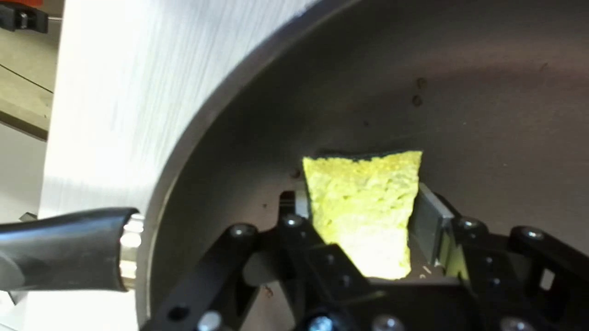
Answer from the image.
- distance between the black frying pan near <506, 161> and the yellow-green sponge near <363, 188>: 7.1 cm
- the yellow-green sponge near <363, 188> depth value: 14.8 cm
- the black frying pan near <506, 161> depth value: 15.8 cm
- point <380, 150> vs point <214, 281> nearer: point <214, 281>
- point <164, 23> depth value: 15.9 cm
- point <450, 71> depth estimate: 14.8 cm
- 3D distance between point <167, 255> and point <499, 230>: 15.9 cm
